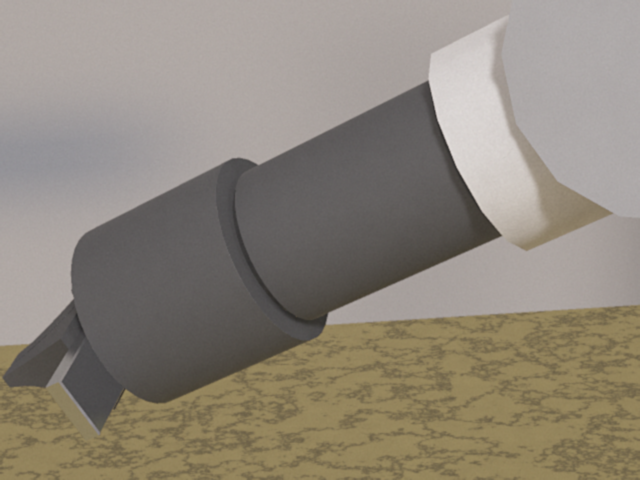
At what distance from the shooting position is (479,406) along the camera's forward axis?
12.254ft

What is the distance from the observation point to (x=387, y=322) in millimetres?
4610

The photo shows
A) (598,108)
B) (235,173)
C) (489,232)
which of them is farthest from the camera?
(235,173)

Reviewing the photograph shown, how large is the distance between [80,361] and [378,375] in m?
3.612

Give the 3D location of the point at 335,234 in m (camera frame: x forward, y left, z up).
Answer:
(0.429, -0.004, 0.002)

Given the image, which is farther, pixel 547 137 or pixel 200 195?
pixel 200 195

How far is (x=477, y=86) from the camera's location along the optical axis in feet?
1.326

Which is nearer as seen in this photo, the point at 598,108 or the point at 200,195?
the point at 598,108

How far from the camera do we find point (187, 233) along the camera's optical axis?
1.454ft

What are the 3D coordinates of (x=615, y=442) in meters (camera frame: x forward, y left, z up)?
(3.430, -0.680, -0.466)

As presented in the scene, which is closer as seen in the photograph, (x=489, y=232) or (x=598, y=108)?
(x=598, y=108)

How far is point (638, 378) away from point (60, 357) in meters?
3.593

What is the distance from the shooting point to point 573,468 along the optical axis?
10.730 ft

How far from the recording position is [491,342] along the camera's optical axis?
4.334m

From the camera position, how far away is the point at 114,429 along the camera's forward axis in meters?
3.657

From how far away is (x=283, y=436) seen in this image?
11.672ft

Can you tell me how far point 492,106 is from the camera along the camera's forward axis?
0.400 metres

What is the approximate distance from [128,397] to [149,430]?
0.977 ft

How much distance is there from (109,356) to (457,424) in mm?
3195

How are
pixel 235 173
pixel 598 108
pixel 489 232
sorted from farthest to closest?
pixel 235 173 > pixel 489 232 > pixel 598 108

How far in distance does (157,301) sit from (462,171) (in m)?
0.104

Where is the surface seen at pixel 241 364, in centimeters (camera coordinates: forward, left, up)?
(46.1, 2.4, -3.9)

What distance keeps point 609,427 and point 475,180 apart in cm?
323.1
